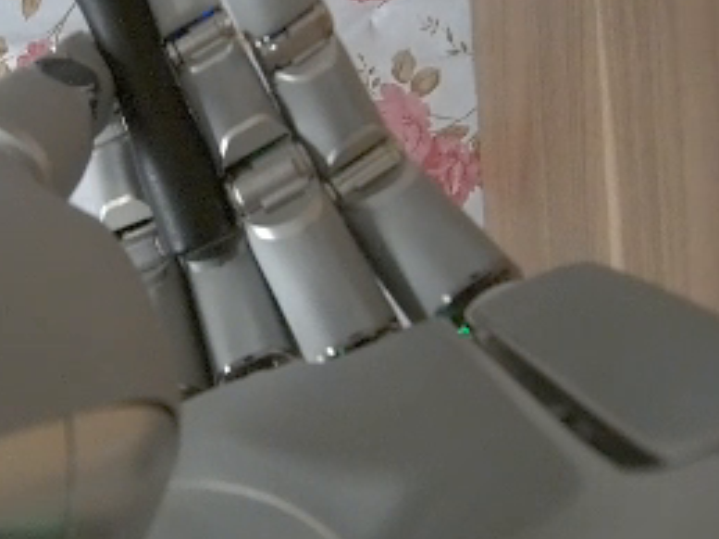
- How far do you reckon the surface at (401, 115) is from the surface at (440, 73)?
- 0.040 meters
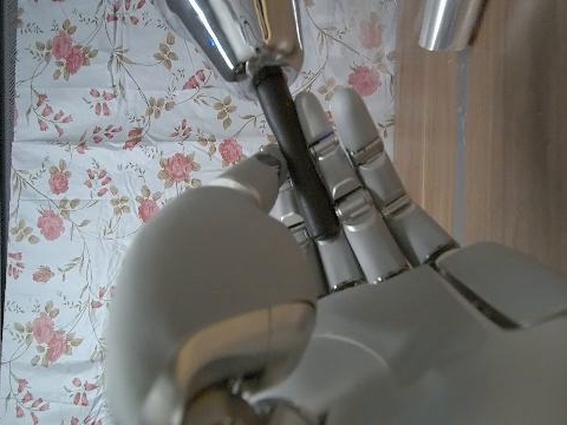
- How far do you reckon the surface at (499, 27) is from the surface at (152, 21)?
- 0.669 meters
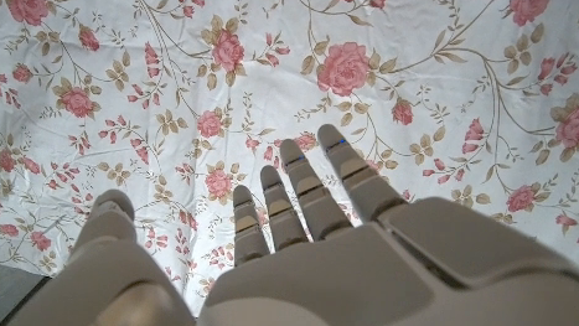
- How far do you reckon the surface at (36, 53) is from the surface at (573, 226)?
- 1.034 meters
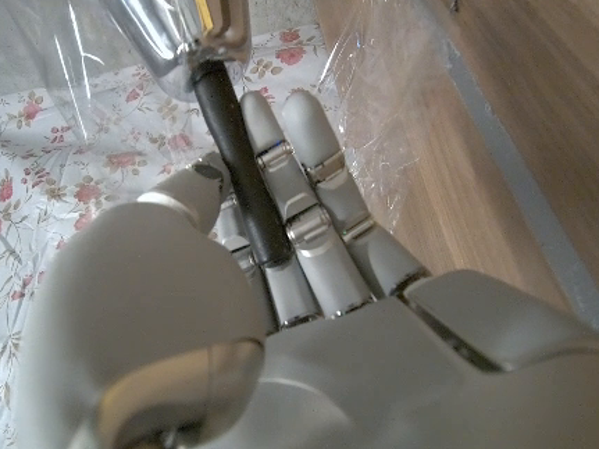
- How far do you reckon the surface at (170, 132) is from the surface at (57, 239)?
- 0.309 meters
